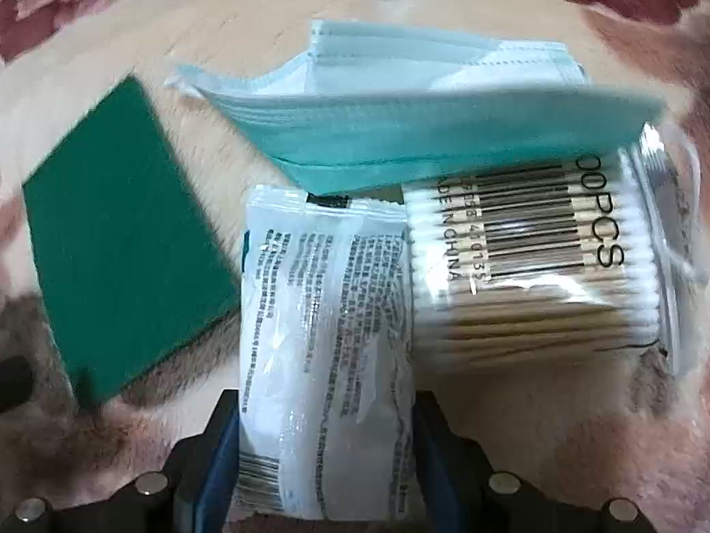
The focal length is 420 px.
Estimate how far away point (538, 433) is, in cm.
10.7
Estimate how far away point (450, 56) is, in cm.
11.1
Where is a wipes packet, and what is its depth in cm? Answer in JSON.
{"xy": [325, 347], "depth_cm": 10.4}
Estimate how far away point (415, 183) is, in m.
0.12
